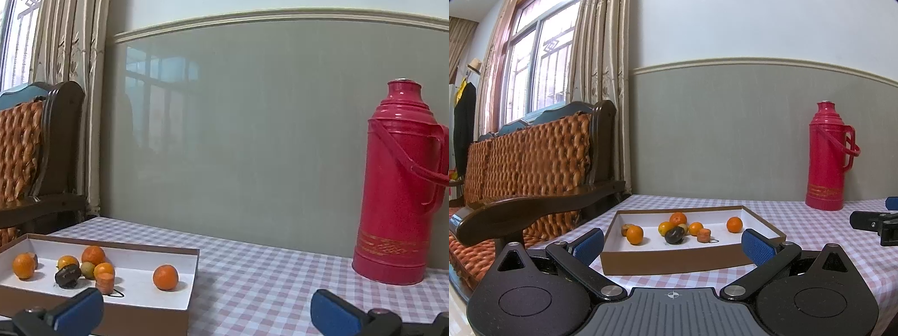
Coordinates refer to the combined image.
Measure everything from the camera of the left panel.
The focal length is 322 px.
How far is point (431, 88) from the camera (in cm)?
52.4
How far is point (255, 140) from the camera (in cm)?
71.9
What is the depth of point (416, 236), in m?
0.471
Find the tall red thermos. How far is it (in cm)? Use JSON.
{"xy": [399, 199], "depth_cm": 47.3}
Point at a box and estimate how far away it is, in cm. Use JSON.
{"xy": [138, 319], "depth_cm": 32.3}
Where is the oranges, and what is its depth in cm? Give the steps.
Position in the image: (165, 277)
Endpoints: (165, 264), (165, 291)
Span in pixels = 291 − 264 = 27 px
Real span ≈ 3.9 cm
Depth = focal length × real span / span in pixels = 322 × 3.9 / 27 = 46.5 cm
